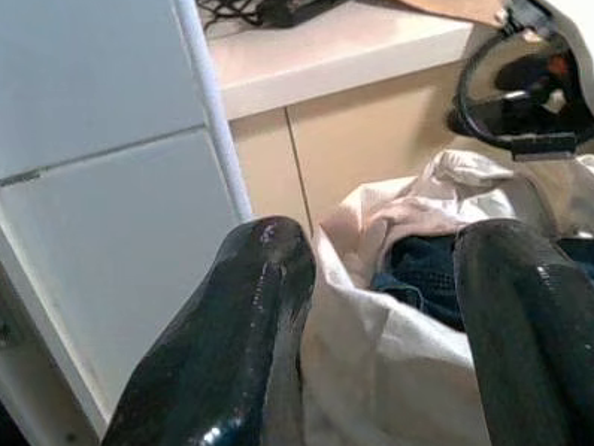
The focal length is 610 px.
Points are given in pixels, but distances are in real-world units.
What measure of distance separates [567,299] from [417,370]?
32.6 cm

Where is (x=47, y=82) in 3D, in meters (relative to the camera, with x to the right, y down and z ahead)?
(-0.131, -0.074, 0.322)

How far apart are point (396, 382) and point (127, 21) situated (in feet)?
0.882

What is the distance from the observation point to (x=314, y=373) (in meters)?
0.452

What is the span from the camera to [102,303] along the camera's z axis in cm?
40.3

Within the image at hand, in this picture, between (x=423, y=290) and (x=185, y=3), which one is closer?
(x=185, y=3)

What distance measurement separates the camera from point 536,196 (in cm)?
52.9

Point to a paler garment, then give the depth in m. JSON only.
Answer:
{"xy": [420, 212], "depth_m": 0.501}

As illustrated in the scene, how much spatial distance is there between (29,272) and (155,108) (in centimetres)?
12.5

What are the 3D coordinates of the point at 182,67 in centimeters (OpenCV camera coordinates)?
(-6.3, -8.6, 33.6)

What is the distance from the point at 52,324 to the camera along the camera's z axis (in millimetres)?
389

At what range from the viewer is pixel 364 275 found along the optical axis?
18.01 inches

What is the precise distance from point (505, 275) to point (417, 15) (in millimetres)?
675

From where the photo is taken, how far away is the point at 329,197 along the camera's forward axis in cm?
72.0

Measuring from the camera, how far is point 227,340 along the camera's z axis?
0.220 feet

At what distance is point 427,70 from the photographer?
2.192ft

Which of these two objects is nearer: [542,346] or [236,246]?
[542,346]

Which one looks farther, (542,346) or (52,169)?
(52,169)
